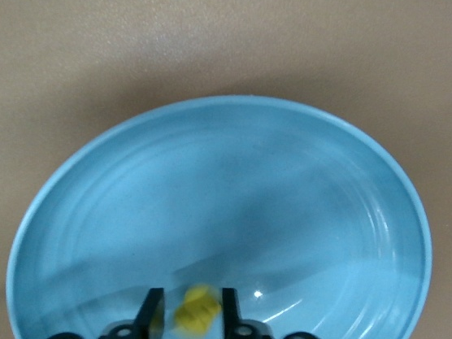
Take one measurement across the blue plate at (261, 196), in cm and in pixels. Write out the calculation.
Real size ≈ 17.7 cm
Edges: (26, 214), (430, 245)
Apparent size = √((430 − 26)² + (245 − 214)²) = 405 px
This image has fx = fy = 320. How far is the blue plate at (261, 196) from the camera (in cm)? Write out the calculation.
Depth = focal length × real size ÷ apparent size = 320 × 17.7 ÷ 405 = 14.0 cm
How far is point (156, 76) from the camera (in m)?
0.133
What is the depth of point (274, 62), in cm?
13.5
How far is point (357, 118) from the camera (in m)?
0.147
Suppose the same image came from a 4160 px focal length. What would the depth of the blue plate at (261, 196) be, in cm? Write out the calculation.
Depth = focal length × real size ÷ apparent size = 4160 × 17.7 ÷ 405 = 181.8 cm
